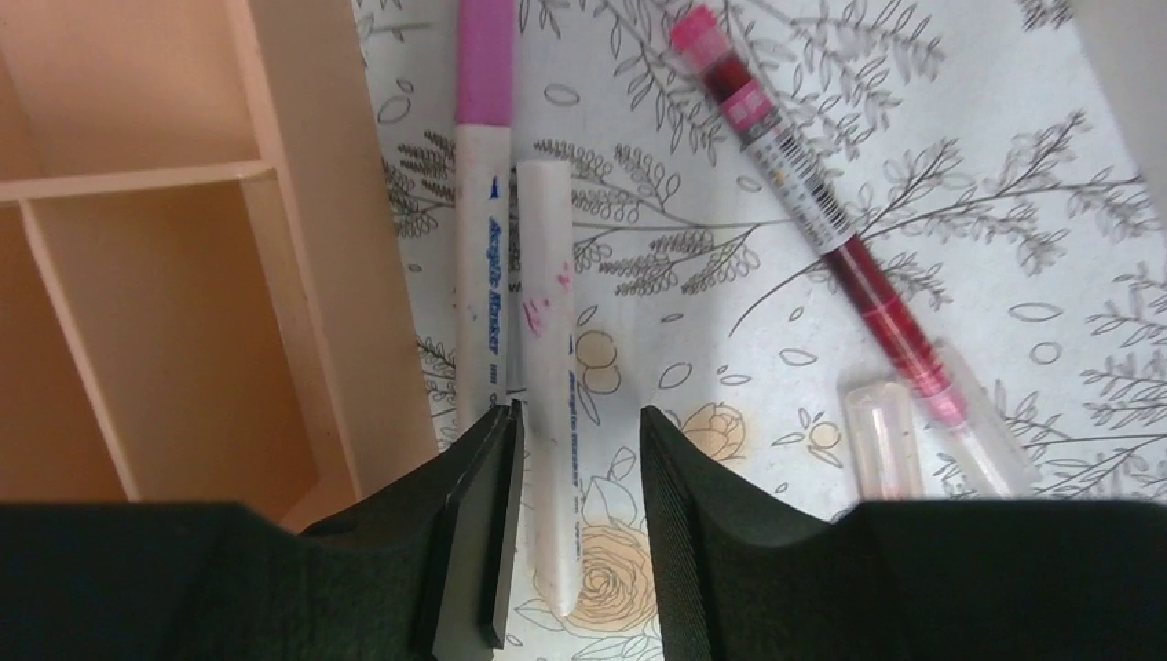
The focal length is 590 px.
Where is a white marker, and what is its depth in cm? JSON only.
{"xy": [545, 175], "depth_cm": 13.2}
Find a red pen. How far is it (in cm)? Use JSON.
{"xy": [998, 468], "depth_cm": 14.4}
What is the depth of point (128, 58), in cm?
13.4
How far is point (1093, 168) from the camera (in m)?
0.129
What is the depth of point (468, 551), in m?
0.085
